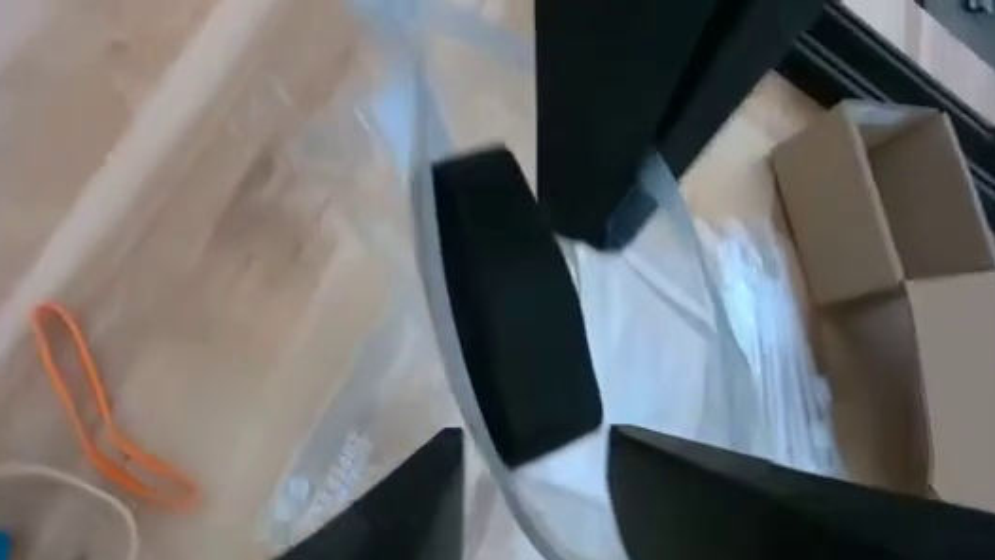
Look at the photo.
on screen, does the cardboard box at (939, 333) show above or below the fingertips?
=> The cardboard box at (939, 333) appears above the fingertips in the image.
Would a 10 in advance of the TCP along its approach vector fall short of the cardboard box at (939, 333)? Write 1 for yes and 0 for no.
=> 0
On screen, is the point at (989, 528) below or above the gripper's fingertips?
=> The point at (989, 528) appears below the gripper's fingertips in the camera image.
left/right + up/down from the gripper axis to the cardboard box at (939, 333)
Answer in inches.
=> The alignment correction needed for the cardboard box at (939, 333) in the gripper's own frame is 9.3 in right and 2.1 in down.
